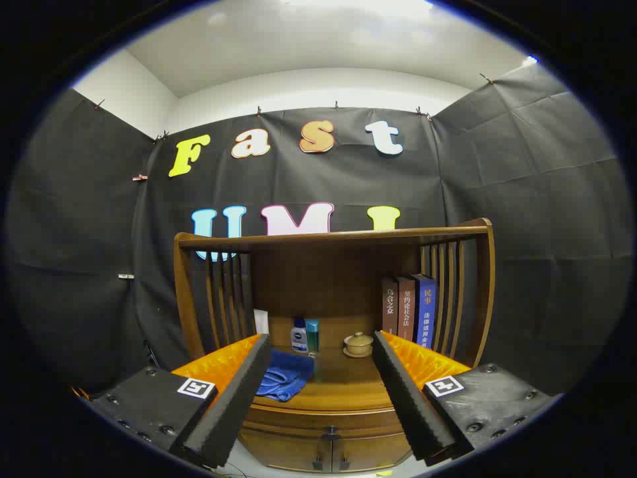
> How far is the lidded cup at pixel <358, 344> from me, looking through this camera? Measure in inches. Just the number.
20.7
> Depth to the countertop at pixel <344, 385>, please. Measure in inches. Just the number.
15.3
> The wooden cabinet at pixel <334, 292> is how far from the camera? Measure in inches. Just the number.
25.6
> Distance of the point at <220, 176> from the lens? Measure in inches. Just the number.
43.0
